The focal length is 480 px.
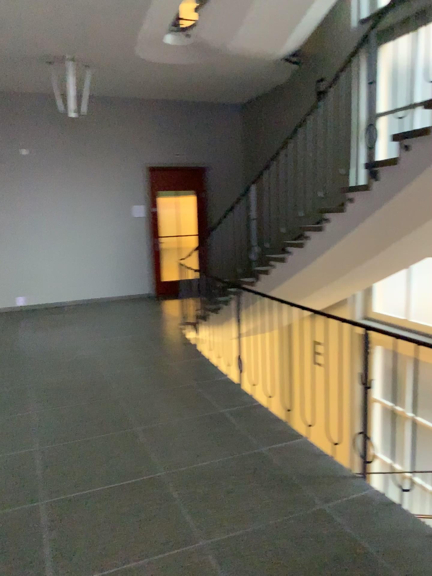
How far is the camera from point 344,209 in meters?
3.89

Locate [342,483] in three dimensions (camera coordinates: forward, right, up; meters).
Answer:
(2.69, 0.72, -1.14)

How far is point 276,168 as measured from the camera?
473 cm

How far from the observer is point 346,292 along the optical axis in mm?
4984

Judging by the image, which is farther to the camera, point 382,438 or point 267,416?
point 267,416

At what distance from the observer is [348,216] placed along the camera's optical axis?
151 inches

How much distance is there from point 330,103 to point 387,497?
2934 mm

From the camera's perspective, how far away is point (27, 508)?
256cm

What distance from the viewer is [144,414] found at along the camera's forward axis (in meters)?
3.72

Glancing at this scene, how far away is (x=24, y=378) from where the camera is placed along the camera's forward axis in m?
4.58

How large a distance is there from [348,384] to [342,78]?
2390 mm

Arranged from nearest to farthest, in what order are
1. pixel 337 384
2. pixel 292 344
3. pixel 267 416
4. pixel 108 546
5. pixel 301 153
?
pixel 108 546, pixel 337 384, pixel 292 344, pixel 267 416, pixel 301 153

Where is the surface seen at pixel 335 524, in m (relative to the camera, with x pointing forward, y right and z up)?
(2.37, 0.60, -1.20)

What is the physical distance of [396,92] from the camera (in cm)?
325

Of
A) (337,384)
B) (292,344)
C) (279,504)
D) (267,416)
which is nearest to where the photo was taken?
(279,504)

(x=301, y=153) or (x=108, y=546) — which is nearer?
(x=108, y=546)

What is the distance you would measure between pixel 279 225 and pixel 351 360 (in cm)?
234

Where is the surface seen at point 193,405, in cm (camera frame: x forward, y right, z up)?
(390, -18, -101)

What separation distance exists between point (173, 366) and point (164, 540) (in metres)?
2.61

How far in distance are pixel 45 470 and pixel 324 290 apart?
313 centimetres

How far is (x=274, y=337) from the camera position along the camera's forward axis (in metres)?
3.57

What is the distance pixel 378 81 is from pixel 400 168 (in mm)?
654
